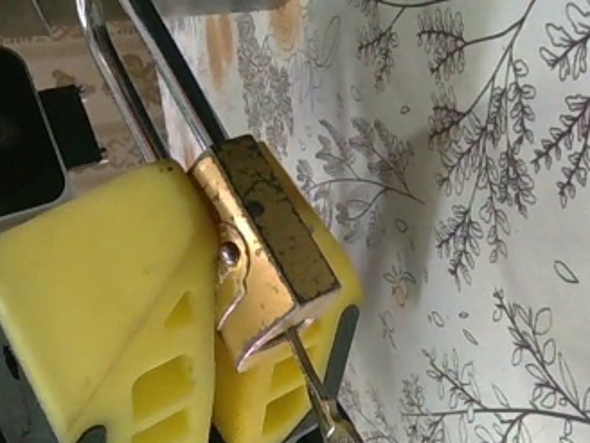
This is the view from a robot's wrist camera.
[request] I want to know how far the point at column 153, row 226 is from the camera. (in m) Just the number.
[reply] 0.100
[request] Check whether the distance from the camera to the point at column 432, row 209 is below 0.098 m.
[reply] no
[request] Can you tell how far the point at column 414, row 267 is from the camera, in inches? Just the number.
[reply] 6.2
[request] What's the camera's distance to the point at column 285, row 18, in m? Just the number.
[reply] 0.226
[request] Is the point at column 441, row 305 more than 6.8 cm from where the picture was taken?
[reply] yes
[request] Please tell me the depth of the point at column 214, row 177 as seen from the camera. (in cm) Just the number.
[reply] 9.8
